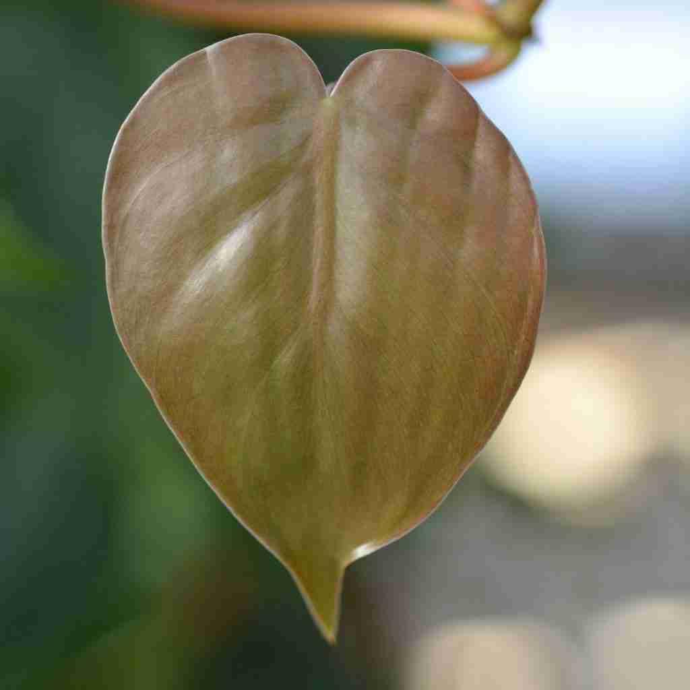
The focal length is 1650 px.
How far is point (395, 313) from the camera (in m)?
0.232
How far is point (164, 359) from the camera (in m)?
0.232
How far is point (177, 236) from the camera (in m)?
0.232
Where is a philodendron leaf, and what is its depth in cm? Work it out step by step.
Position in the image: (323, 287)
Opposite edges: (277, 38), (331, 639)
Size in pixels = √((331 − 277)² + (639 − 38)²) = 603 px
Actual size ≈ 8.5 cm
Depth = focal length × actual size / size in pixels = 1650 × 8.5 / 603 = 23.3 cm
